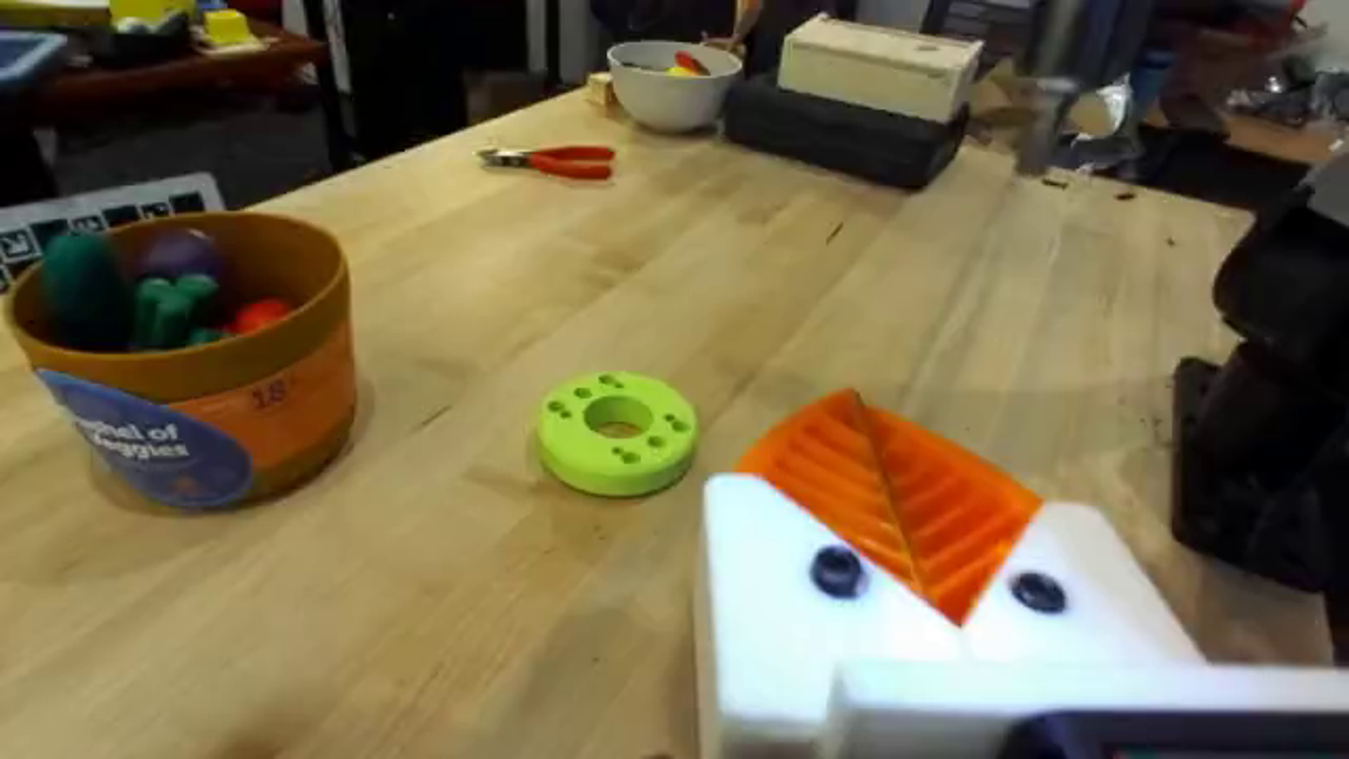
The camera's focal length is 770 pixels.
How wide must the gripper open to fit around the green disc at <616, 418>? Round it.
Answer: 8 cm
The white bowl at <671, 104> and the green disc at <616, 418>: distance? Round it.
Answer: 51 cm
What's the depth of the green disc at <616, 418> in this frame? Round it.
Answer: 44 cm
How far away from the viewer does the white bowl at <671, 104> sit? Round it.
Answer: 83 cm
